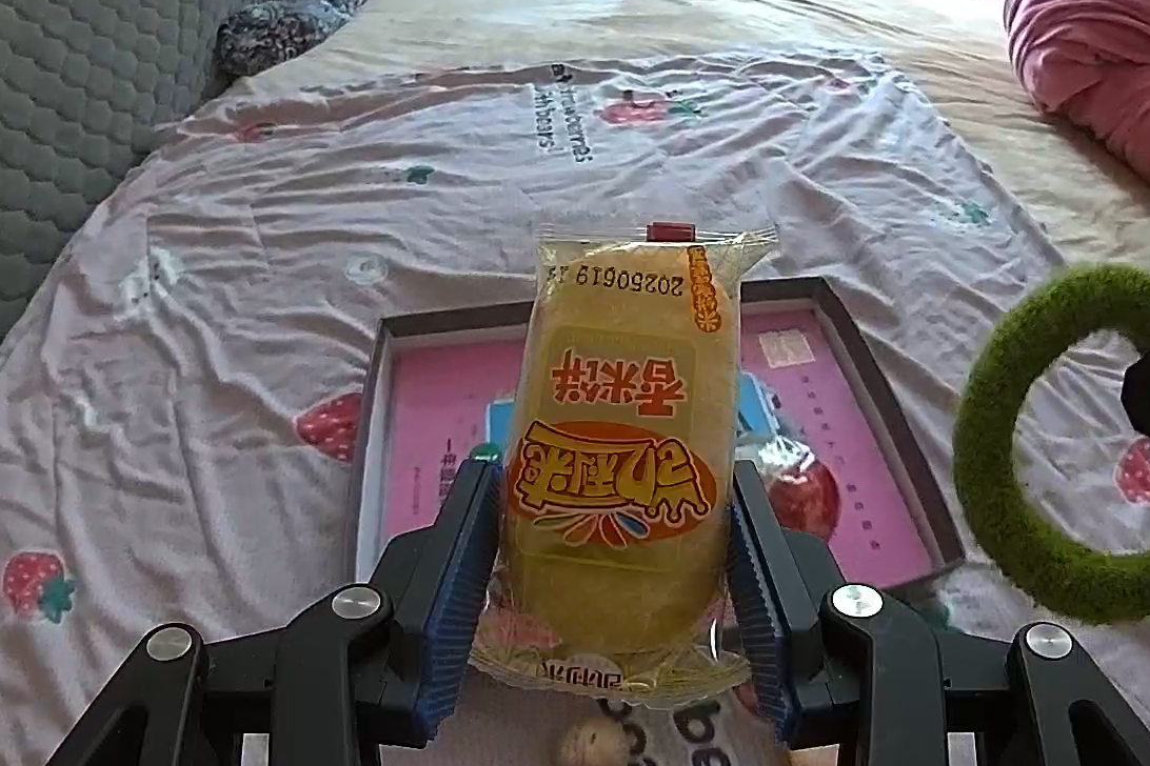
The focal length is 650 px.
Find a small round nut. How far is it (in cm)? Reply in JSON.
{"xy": [591, 754], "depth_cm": 22.9}
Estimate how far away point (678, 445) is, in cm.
10.8
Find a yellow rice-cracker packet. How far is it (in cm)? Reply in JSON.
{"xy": [620, 450], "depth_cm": 10.8}
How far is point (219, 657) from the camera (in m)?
0.064
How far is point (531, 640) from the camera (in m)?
0.094
